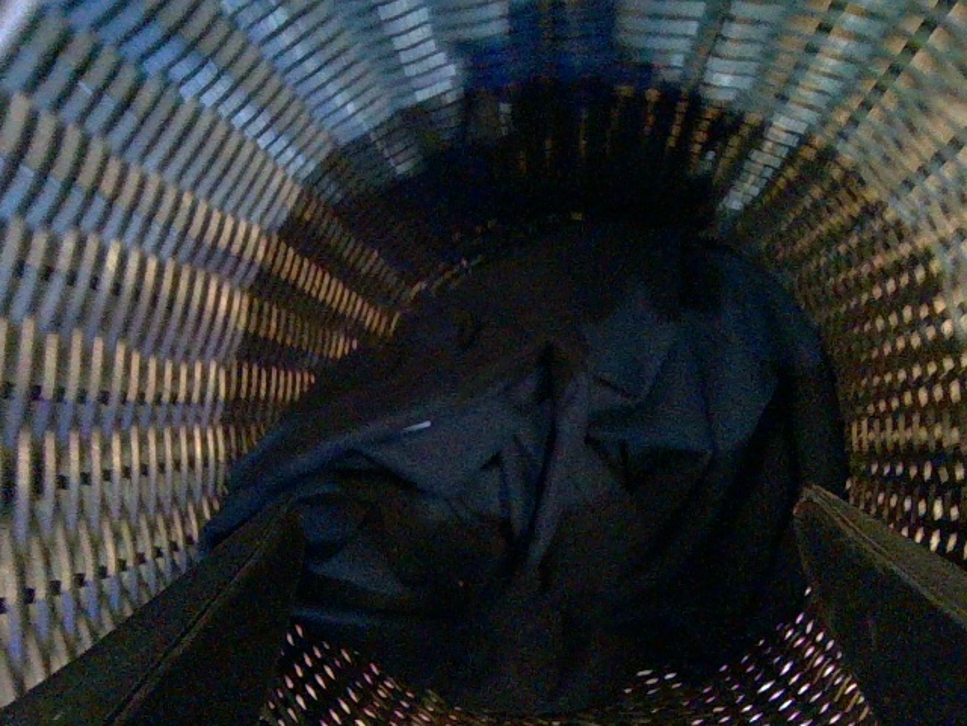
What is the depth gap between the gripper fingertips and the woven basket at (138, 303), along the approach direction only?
I'd say 16.7 cm.

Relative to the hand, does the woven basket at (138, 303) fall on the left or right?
Left for the woven basket at (138, 303).

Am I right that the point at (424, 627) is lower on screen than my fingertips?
Yes.

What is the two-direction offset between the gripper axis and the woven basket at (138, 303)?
You'd move 16.1 cm to the left and 3.7 cm down.

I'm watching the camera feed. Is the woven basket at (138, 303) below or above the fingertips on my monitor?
In the picture, the woven basket at (138, 303) is above the fingertips.

